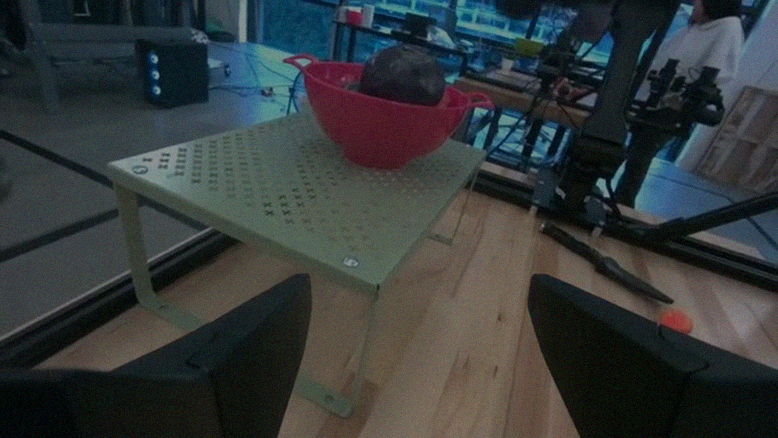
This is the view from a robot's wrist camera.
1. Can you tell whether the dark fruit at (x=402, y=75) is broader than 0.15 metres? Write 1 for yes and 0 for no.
0
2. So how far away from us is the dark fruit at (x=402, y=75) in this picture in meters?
Relative to the camera, the dark fruit at (x=402, y=75) sits at a depth of 0.284 metres.
